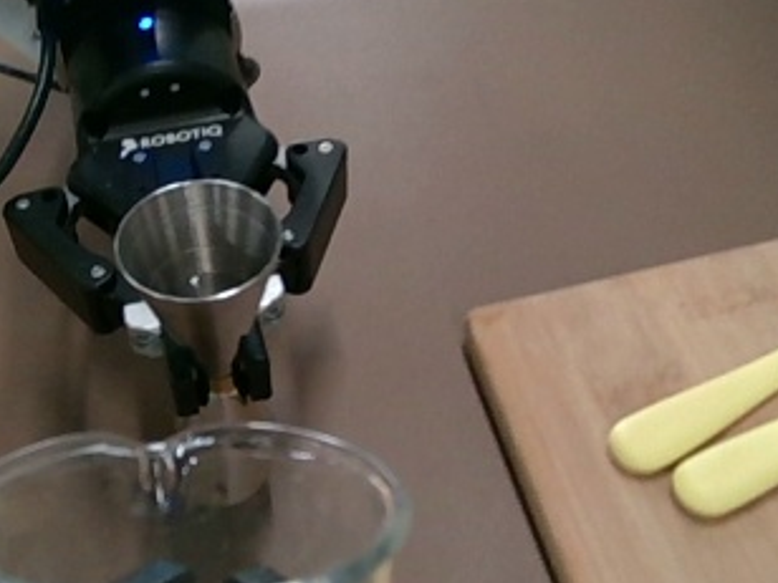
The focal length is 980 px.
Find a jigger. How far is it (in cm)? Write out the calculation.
Location: (198, 243)
Edges: (114, 252), (258, 299)
Span in the image = sqrt((258 - 114)^2 + (299 - 252)^2) = 151 px
Physical span: about 4.4 cm
Distance = focal length * physical span / span in the image = 980 * 4.4 / 151 = 28.6 cm
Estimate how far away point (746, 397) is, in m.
0.35
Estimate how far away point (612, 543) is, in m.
0.33
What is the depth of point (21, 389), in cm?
43.3
